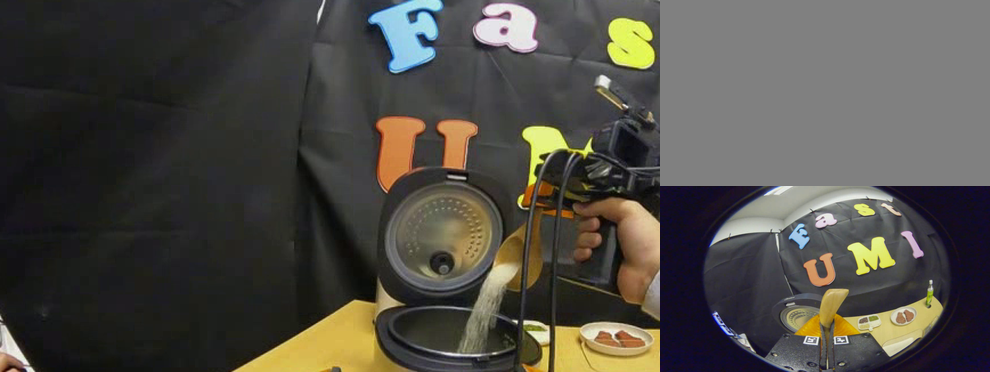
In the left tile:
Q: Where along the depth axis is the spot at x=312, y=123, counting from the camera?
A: 118.0cm
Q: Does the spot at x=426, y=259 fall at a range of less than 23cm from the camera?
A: no
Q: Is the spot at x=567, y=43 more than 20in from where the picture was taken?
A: yes
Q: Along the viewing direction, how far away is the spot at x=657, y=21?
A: 78.7cm
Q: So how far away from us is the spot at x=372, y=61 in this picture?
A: 118.7cm
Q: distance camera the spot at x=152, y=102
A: 82.6cm
